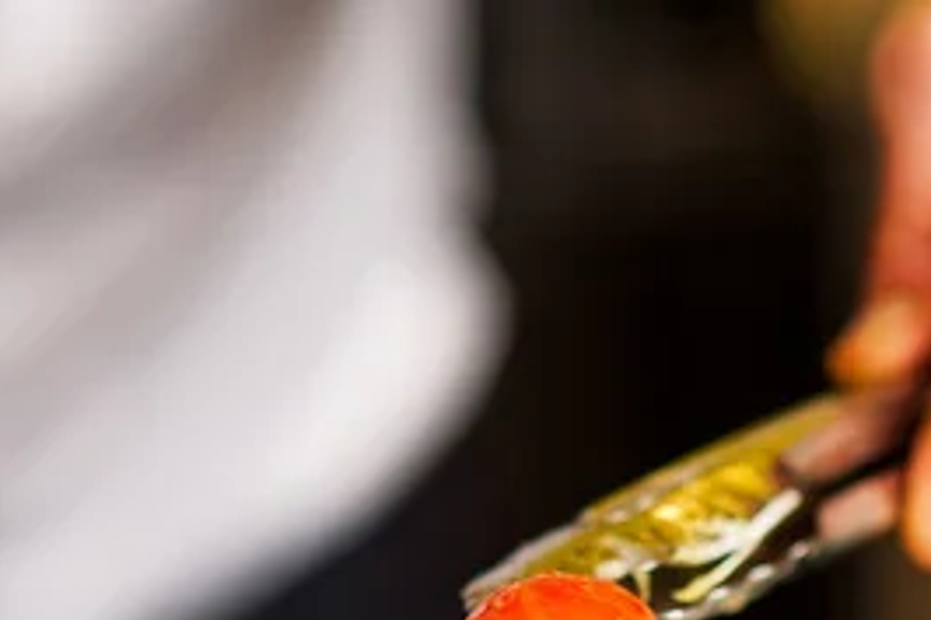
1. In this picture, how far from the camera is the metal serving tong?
Approx. 58.8 cm.
